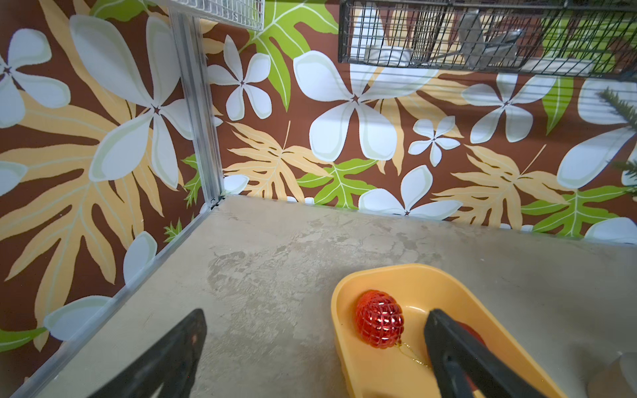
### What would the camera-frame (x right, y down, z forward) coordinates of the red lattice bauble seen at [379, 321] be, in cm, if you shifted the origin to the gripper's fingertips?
(6.8, 7.6, 14.7)

